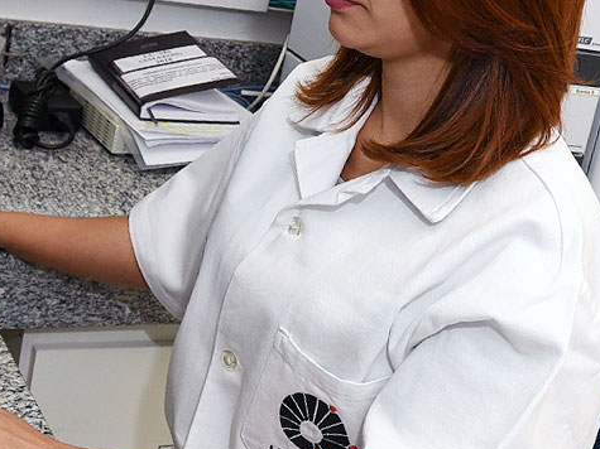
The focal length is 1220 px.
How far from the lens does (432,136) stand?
91 centimetres

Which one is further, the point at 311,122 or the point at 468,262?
the point at 311,122

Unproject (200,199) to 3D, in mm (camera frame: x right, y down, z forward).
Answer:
(-96, -24, 1164)

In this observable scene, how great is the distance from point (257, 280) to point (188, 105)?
60 centimetres

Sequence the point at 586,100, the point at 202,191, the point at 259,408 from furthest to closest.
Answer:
the point at 586,100, the point at 202,191, the point at 259,408

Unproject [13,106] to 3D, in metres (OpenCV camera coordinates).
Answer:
(-0.37, -0.15, 1.58)

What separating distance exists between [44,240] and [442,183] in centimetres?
46

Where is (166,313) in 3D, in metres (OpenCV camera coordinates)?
(-0.15, 0.10, 1.37)

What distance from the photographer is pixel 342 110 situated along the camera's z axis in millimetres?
1063

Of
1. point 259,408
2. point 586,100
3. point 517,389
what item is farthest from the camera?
point 586,100

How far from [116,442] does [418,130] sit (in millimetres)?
761

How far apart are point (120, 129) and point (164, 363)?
0.99 feet

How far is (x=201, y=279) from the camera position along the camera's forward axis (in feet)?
3.52

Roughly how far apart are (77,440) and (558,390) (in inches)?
33.5

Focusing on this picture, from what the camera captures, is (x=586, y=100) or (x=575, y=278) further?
(x=586, y=100)

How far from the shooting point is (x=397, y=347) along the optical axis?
90cm

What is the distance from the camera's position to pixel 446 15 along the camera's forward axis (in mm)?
881

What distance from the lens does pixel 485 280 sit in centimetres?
84

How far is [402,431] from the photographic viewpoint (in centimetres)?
83

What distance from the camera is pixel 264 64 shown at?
1880 millimetres

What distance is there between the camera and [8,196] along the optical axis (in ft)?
4.33

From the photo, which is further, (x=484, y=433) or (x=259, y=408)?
(x=259, y=408)

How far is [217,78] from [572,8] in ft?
2.40
